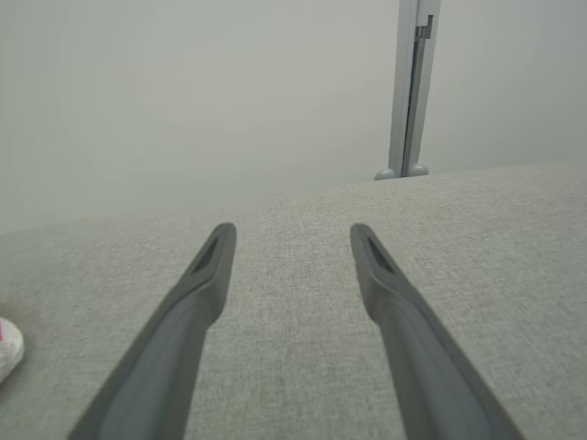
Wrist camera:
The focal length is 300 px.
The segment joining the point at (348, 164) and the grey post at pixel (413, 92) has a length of 174 mm.
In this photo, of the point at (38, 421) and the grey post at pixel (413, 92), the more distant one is the grey post at pixel (413, 92).
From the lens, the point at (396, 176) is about 602 mm away.
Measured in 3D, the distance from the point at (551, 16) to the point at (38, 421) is 767 mm.
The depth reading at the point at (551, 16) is 456 mm.
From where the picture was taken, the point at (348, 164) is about 581 mm away.
